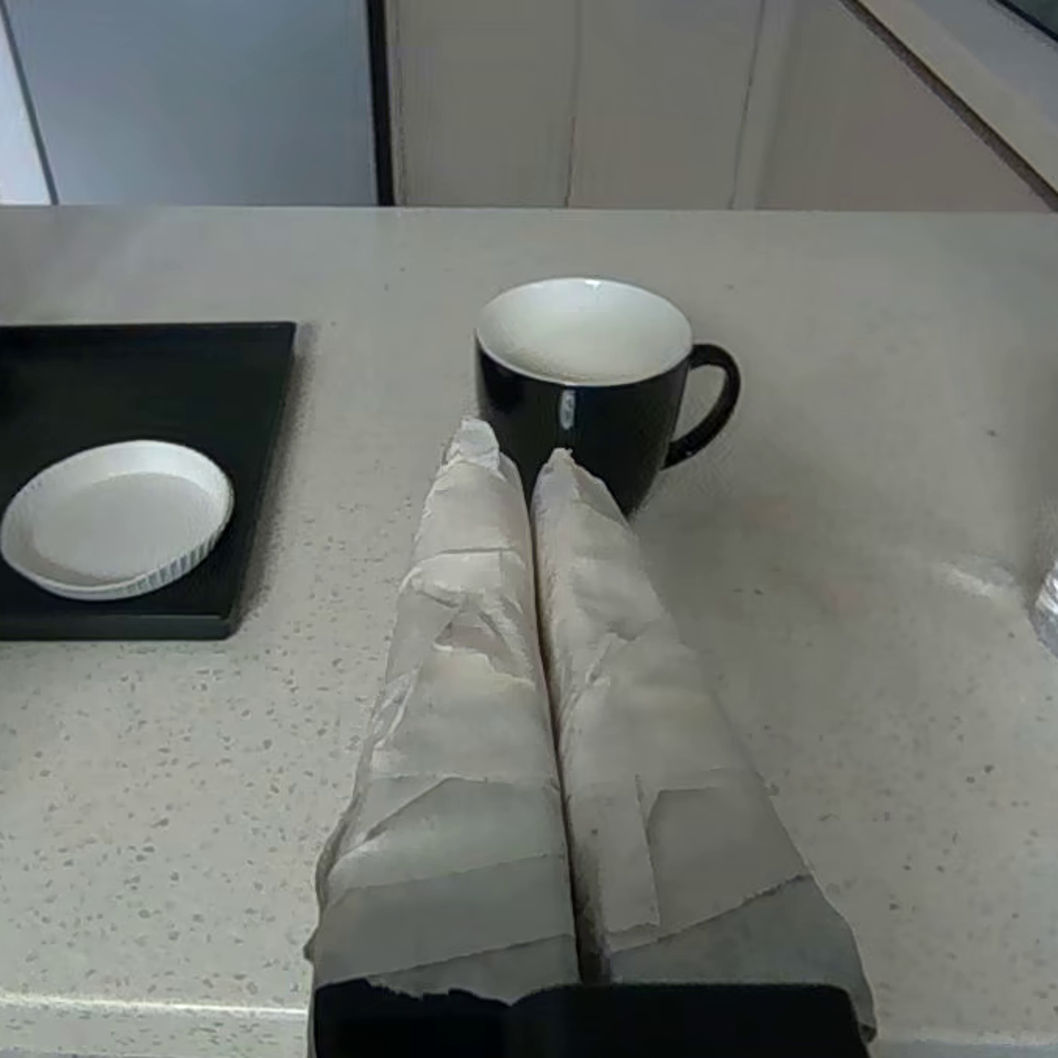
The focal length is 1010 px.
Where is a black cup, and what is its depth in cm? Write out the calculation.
Position in the image: (592, 353)
Edges: (512, 289), (666, 465)
Apparent size = √((666 − 512)² + (465 − 289)²) = 234 px
Actual size ≈ 10.5 cm
Depth = focal length × actual size ÷ apparent size = 1010 × 10.5 ÷ 234 = 45.3 cm
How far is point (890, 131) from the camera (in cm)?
117.8
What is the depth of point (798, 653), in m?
0.418
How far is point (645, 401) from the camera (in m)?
0.411
